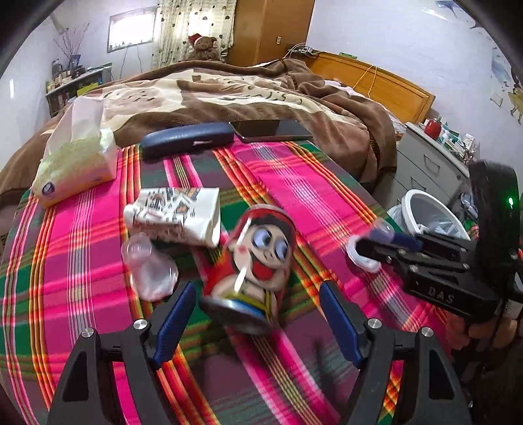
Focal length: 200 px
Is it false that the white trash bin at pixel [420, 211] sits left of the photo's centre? Yes
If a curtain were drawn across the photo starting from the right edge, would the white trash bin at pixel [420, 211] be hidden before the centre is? Yes
